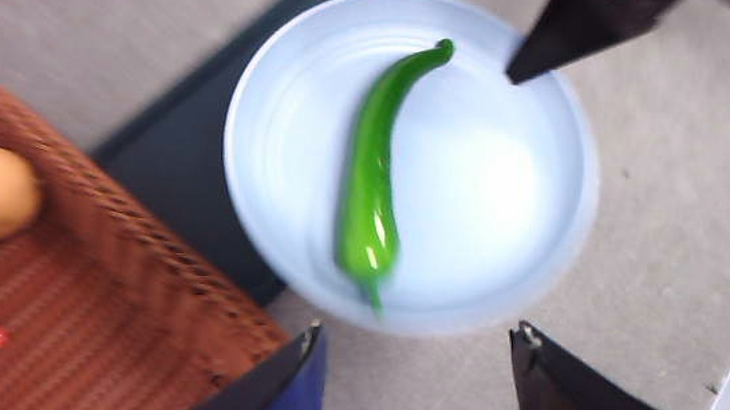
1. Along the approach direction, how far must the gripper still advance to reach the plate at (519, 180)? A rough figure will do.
About 23 centimeters, forward only.
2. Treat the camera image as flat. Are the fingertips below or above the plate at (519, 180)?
The fingertips appear below the plate at (519, 180) in the camera image.
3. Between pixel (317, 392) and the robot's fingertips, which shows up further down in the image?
Pixel (317, 392) is further down in the image.
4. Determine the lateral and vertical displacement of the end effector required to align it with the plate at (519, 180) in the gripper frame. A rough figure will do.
Move the gripper 6 centimeters right and 3 centimeters down.
